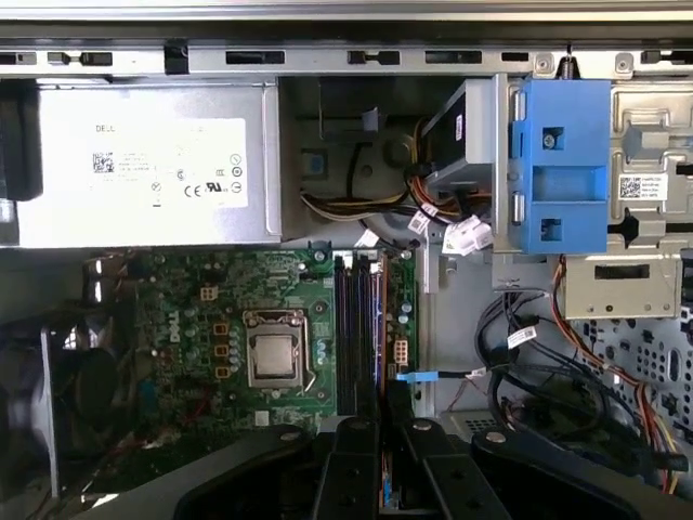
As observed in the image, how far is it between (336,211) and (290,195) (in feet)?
0.312

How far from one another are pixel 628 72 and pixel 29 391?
339 mm

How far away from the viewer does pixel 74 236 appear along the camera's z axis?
0.210 metres

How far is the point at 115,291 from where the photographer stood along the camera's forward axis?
31.4 cm

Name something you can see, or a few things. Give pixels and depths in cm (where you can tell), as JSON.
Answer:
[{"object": "socket", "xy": [273, 359], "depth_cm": 35.8}, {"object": "fan", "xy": [76, 391], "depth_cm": 24.2}, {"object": "loose cables", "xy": [512, 341]}, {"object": "board", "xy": [217, 326], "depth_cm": 35.5}]

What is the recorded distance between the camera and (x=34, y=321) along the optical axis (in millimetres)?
230

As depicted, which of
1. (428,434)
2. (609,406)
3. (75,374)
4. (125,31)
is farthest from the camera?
(609,406)

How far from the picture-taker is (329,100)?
20.9 centimetres

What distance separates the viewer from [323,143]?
1.178 feet

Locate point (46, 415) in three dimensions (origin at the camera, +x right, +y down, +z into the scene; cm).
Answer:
(-15.6, 7.8, 21.9)

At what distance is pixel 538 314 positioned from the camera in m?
0.383

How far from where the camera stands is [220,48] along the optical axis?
19.5 cm

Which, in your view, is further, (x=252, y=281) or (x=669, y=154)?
(x=252, y=281)

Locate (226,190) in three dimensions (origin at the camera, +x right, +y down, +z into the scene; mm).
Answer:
(-59, -37, 210)

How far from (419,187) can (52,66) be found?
22.7 cm

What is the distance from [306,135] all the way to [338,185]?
4.9 centimetres

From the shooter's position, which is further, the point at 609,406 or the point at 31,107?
the point at 609,406

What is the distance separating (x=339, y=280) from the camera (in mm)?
353
